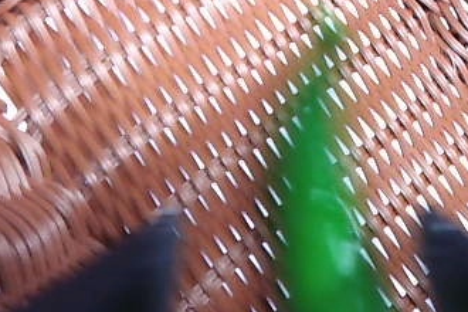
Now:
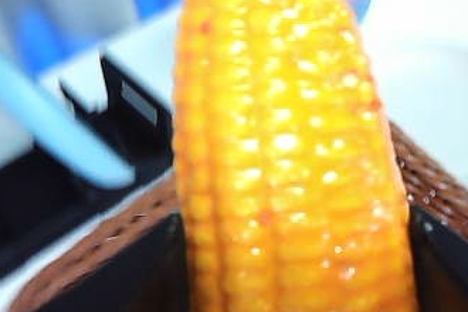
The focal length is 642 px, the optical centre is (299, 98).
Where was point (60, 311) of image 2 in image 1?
on the gripper
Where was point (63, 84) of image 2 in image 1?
out of view
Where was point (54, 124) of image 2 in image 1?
out of view
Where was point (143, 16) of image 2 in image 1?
out of view
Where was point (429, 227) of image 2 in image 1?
on the gripper
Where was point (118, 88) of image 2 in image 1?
out of view
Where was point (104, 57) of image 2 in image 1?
out of view
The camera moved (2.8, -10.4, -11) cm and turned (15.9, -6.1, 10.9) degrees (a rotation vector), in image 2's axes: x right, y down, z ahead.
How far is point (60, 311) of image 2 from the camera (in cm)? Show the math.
Match in image 1: it moves with the camera, so can't triangulate
Depth by eye ≈ 8.8 cm
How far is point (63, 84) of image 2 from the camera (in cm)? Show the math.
Match in image 1: out of view, so can't triangulate
Depth by eye ≈ 71.5 cm
